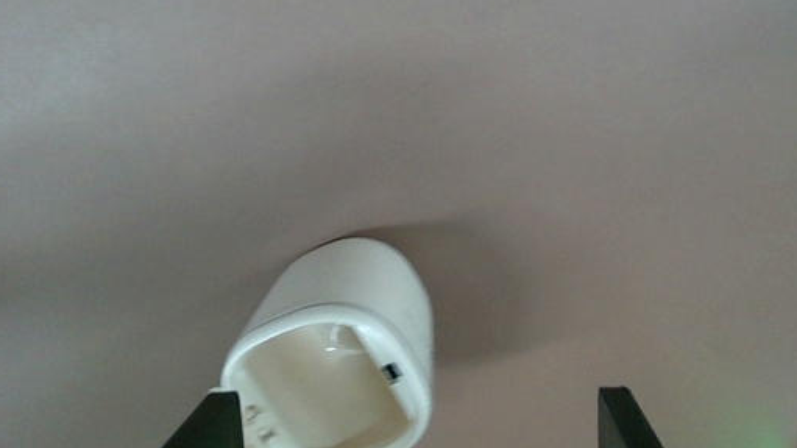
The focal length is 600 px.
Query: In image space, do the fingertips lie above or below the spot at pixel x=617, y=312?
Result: The fingertips appear below the spot at pixel x=617, y=312 in the photo.
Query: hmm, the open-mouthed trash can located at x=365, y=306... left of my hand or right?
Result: Hmm, left.
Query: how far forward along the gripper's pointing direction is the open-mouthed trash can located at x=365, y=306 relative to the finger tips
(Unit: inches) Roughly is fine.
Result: 9in along the approach axis.
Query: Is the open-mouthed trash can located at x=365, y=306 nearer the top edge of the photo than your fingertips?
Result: Yes.
